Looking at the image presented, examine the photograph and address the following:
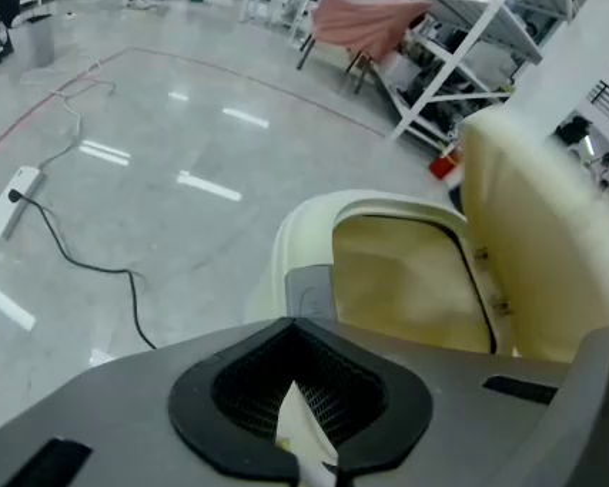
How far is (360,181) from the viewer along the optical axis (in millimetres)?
861

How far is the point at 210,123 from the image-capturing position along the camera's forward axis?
67.3 centimetres

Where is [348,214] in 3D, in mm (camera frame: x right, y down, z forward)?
(37, -24, 176)

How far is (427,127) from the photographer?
118.7cm

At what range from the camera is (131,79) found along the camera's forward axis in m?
0.609

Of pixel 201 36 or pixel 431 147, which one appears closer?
pixel 201 36

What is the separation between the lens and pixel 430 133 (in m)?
1.237

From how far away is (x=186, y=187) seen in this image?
0.533 meters

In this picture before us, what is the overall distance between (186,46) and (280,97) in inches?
29.77

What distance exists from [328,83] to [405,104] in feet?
1.862

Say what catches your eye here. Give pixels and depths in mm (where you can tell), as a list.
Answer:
- lid (539,228)
- bin (304,249): 141 mm

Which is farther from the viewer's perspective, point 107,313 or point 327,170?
point 327,170

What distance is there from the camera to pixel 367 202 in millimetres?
183

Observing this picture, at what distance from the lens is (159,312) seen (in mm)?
389

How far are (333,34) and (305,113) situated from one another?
31.16 inches

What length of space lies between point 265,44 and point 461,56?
56.62 inches

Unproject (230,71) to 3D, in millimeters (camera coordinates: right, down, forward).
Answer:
(-390, -915, 896)

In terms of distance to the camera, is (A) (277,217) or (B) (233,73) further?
(B) (233,73)
